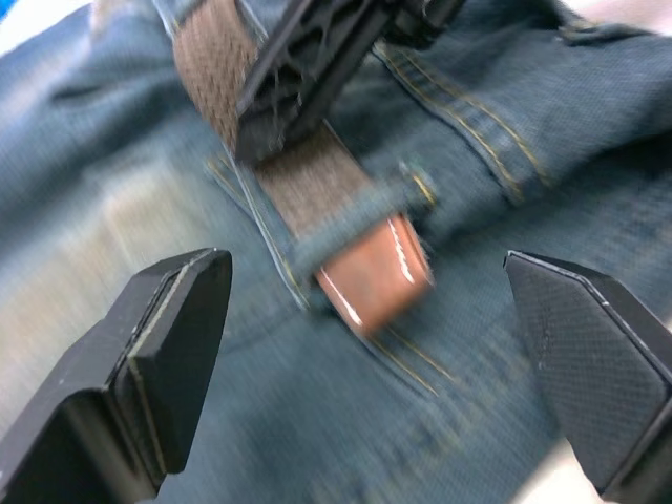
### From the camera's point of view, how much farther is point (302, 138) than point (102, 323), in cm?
7.7 cm

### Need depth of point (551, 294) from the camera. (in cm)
8.1 cm

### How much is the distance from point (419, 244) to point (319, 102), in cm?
5.7 cm

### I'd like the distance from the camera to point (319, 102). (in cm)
13.2 cm

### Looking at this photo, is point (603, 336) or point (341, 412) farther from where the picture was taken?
point (341, 412)

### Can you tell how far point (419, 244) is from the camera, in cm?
11.1 cm

